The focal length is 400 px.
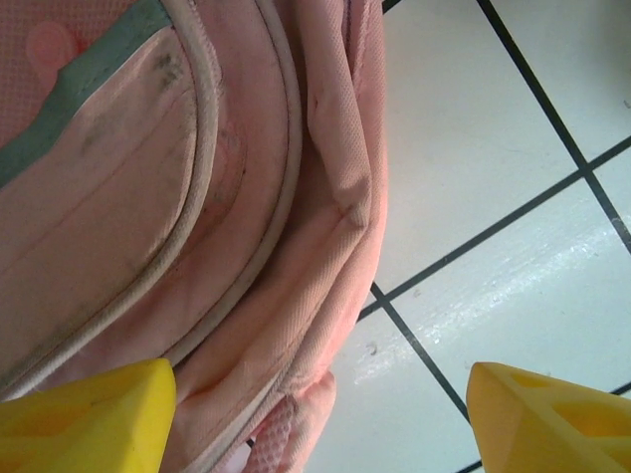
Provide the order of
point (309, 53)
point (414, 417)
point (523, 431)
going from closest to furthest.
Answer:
point (523, 431) < point (309, 53) < point (414, 417)

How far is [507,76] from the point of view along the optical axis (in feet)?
0.507

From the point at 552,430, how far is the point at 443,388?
0.133 m

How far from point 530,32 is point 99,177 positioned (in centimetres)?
17.5

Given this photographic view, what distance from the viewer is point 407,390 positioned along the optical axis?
0.189 metres

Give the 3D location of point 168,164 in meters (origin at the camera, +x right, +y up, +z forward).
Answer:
(-0.054, 0.026, 0.144)

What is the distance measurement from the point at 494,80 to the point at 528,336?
113mm

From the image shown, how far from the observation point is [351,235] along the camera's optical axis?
141mm

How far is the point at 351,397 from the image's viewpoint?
192 millimetres

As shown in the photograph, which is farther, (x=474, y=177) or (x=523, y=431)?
(x=474, y=177)

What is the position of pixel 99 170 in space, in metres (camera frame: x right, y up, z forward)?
(-0.082, 0.025, 0.149)

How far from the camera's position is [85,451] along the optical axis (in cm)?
6.1

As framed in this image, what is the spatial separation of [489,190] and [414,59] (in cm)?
6.2

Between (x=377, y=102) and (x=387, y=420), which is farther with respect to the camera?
(x=387, y=420)

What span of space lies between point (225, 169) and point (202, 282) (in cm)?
4.5

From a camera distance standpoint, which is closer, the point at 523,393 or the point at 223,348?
the point at 523,393

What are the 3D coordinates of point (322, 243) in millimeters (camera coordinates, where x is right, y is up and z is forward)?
(3, -3, 145)

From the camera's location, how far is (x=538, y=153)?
6.32 inches

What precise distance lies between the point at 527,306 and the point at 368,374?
7.9 cm

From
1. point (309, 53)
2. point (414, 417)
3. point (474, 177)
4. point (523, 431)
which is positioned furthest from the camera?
point (414, 417)

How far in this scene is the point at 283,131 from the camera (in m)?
0.147

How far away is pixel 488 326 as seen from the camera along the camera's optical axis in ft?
0.587

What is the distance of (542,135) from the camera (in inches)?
6.25
